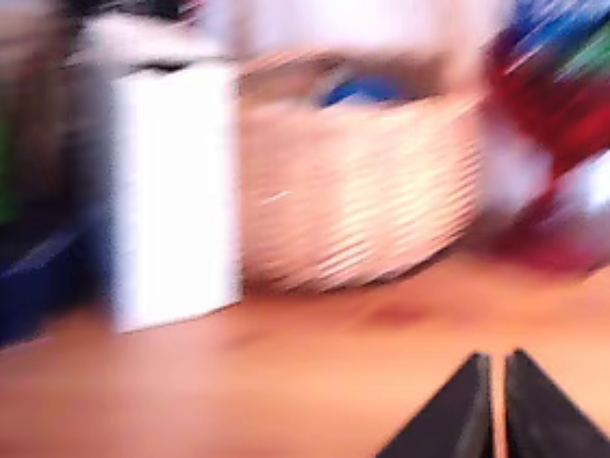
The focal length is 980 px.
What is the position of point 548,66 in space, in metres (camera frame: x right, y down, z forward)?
(0.154, -0.104, 0.609)

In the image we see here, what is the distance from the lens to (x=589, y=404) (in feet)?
1.71

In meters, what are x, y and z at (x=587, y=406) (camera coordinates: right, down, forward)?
(0.151, 0.097, 0.520)

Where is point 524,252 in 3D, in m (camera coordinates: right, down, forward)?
(0.151, 0.017, 0.671)

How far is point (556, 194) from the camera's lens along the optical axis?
2.126 ft

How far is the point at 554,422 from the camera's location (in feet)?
0.35

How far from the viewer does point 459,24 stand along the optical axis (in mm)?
669

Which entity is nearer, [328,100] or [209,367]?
[209,367]

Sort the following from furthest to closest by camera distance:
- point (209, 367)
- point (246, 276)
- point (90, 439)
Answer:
1. point (246, 276)
2. point (209, 367)
3. point (90, 439)

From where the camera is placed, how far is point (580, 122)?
0.61 m

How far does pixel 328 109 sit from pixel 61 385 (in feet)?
0.67

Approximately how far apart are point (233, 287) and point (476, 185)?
174 mm

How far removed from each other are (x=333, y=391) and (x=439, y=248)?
15.8 centimetres

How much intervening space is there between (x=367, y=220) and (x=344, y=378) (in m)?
0.11

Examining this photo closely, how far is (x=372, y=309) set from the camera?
62.2 centimetres

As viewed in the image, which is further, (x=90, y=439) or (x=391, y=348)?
(x=391, y=348)

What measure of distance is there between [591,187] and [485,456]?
22.50 inches

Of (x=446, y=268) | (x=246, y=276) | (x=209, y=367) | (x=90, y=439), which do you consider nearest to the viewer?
(x=90, y=439)

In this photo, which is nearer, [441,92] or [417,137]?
[417,137]

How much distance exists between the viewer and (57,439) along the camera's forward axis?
48.2cm

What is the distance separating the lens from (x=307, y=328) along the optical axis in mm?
593

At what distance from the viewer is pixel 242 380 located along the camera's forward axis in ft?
1.76

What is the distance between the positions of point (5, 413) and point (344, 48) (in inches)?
14.05
